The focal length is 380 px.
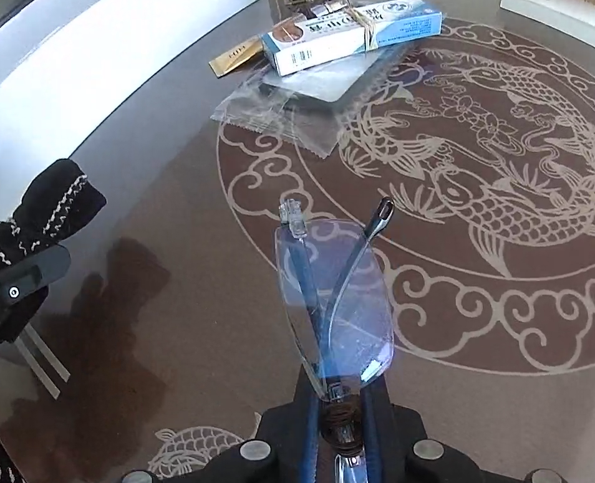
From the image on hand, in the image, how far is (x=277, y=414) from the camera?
94 millimetres

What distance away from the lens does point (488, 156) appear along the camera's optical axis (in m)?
0.22

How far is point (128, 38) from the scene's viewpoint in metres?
0.29

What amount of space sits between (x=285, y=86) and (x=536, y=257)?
0.20 meters

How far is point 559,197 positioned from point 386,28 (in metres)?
0.18

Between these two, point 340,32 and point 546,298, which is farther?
point 340,32

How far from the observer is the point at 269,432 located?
0.286ft

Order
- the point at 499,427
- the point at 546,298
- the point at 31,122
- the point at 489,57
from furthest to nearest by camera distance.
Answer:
the point at 489,57 > the point at 31,122 > the point at 546,298 > the point at 499,427

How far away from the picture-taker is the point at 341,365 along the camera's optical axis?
0.354ft

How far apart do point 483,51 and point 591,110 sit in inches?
4.31

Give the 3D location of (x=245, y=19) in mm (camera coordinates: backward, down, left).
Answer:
(-373, -247, 63)

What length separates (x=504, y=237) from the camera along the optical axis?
0.19 m

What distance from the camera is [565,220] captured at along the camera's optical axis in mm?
189

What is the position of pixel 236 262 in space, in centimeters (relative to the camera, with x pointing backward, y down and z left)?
(-21.0, 1.1, 3.4)

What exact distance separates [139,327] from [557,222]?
0.25 metres

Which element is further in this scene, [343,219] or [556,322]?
[343,219]

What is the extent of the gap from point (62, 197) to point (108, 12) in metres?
0.19

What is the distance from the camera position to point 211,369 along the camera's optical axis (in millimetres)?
181

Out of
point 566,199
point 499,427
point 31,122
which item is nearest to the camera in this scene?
point 499,427

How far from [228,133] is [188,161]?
1.38 inches

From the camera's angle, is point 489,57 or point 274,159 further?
point 489,57

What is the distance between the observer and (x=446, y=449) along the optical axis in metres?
0.07

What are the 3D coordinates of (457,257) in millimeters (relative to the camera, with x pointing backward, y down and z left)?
(-190, 8, -84)
